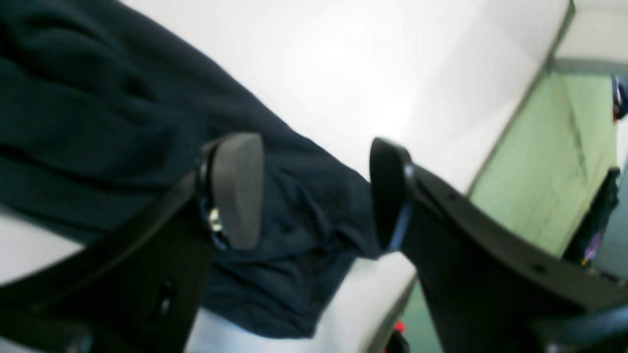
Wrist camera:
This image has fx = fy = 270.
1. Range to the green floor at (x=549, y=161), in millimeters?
Approximately 448 millimeters.
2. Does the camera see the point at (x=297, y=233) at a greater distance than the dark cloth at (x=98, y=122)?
Yes.
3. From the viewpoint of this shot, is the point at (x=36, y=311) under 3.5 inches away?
Yes.
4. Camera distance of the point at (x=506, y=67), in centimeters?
Approximately 30 centimeters.
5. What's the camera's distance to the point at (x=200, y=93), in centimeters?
Approximately 14 centimeters.
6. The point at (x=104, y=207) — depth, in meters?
Approximately 0.13 meters.
